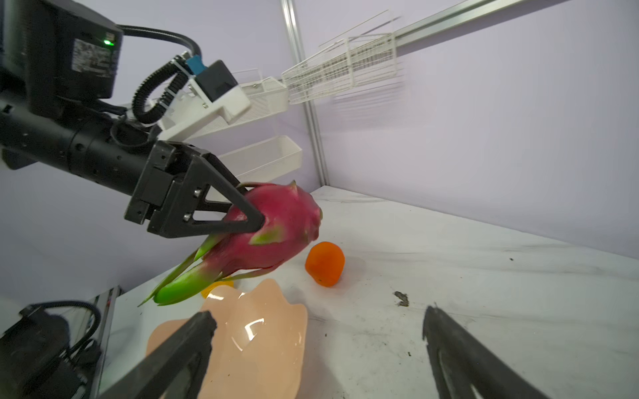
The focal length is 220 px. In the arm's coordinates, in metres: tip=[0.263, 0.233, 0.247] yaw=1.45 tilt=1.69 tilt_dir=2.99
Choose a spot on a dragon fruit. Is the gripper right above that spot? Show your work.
Dragon fruit: at (256, 251)
Spot straight below the gripper: below the image
Error right in the image: about -0.061 m
Error up in the image: about 0.114 m
Image right, in the arm's axes = (cos(yaw), sin(yaw)) = (cos(1.45), sin(1.45)) = (0.121, 0.993)
Image up, in the arm's axes = (-sin(yaw), cos(yaw)) = (-0.993, 0.121)
Move = error right * image right + error up * image up = -0.061 * (0.121, 0.993) + 0.114 * (-0.993, 0.121) = (-0.121, -0.047) m
Goal = tip + move = (0.263, 0.233) + (-0.121, -0.047) = (0.142, 0.186) m
Length of the move = sqrt((-0.121)^2 + (-0.047)^2) = 0.130 m
Lined up (within 0.02 m)? 0.130 >= 0.02, so no
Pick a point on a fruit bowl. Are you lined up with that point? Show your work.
Fruit bowl: at (260, 333)
Spot straight below the gripper: below the image
Error right in the image: about -0.129 m
Error up in the image: about 0.192 m
Image right, in the arm's axes = (cos(yaw), sin(yaw)) = (cos(1.45), sin(1.45)) = (0.121, 0.993)
Image up, in the arm's axes = (-sin(yaw), cos(yaw)) = (-0.993, 0.121)
Move = error right * image right + error up * image up = -0.129 * (0.121, 0.993) + 0.192 * (-0.993, 0.121) = (-0.206, -0.105) m
Goal = tip + move = (0.263, 0.233) + (-0.206, -0.105) = (0.057, 0.128) m
Length of the move = sqrt((-0.206)^2 + (-0.105)^2) = 0.231 m
Lined up (within 0.02 m)? 0.231 >= 0.02, so no
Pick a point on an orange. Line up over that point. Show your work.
Orange: at (324, 261)
Spot straight below the gripper: below the image
Error right in the image: about -0.013 m
Error up in the image: about 0.273 m
Image right, in the arm's axes = (cos(yaw), sin(yaw)) = (cos(1.45), sin(1.45)) = (0.121, 0.993)
Image up, in the arm's axes = (-sin(yaw), cos(yaw)) = (-0.993, 0.121)
Move = error right * image right + error up * image up = -0.013 * (0.121, 0.993) + 0.273 * (-0.993, 0.121) = (-0.273, 0.020) m
Goal = tip + move = (0.263, 0.233) + (-0.273, 0.020) = (-0.010, 0.253) m
Length of the move = sqrt((-0.273)^2 + 0.020^2) = 0.274 m
Already lined up (within 0.02 m)? 0.274 >= 0.02, so no
